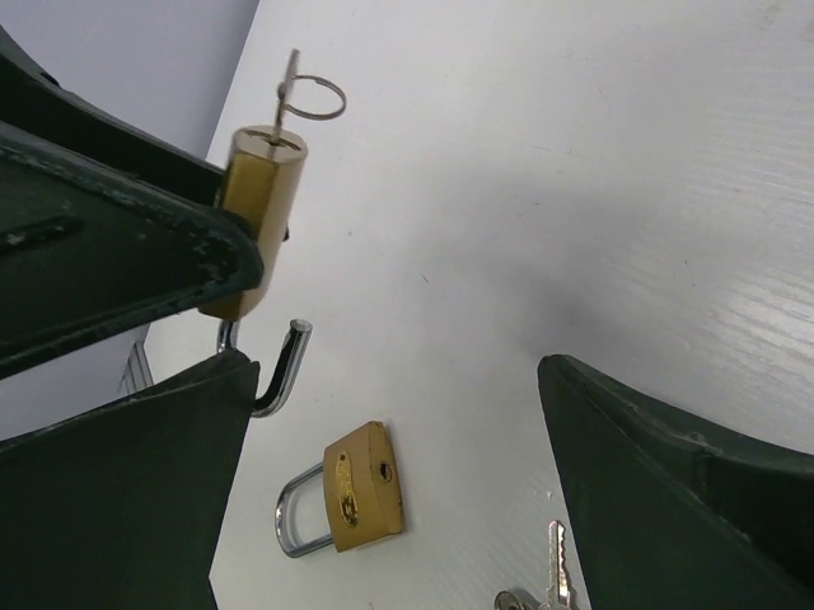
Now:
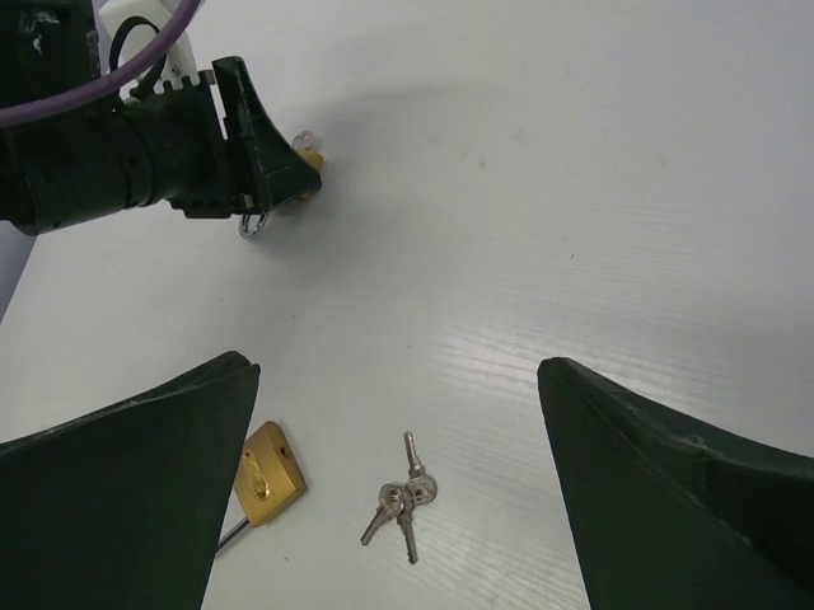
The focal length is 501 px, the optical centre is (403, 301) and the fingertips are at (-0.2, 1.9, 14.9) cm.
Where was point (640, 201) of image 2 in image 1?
out of view
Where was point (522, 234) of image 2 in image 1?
out of view
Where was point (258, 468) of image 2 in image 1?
[350, 481]
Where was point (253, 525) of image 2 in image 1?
[337, 549]
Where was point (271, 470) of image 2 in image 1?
[363, 491]
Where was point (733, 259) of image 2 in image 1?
out of view
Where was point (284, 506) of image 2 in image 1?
[374, 542]
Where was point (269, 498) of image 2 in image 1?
[356, 526]
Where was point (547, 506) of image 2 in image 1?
out of view
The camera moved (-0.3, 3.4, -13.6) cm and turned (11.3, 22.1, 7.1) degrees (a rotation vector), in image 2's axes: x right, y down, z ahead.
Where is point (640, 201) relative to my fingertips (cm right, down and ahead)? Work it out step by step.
Match in image 1: out of view, so can't triangulate
Depth by eye ~ 28.3 cm
Right of the camera = (x - centre x) * depth / focal length = (640 - 403) * 28.3 / 501 = 13.4 cm
Down from the camera = (y - centre y) * depth / focal length = (201 - 301) * 28.3 / 501 = -5.6 cm
Offset = (right, down, depth) - fingertips = (13.4, -5.6, 28.3) - (-0.2, 1.9, 14.9) = (13.6, -7.5, 13.4) cm
Between the fingers? no
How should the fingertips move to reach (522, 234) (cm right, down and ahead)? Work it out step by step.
Match in image 1: out of view, so can't triangulate
Depth by eye ~ 31.4 cm
Right of the camera = (x - centre x) * depth / focal length = (522 - 403) * 31.4 / 501 = 7.5 cm
Down from the camera = (y - centre y) * depth / focal length = (234 - 301) * 31.4 / 501 = -4.2 cm
Offset = (right, down, depth) - fingertips = (7.5, -4.2, 31.4) - (-0.2, 1.9, 14.9) = (7.7, -6.1, 16.5) cm
Between the fingers? no
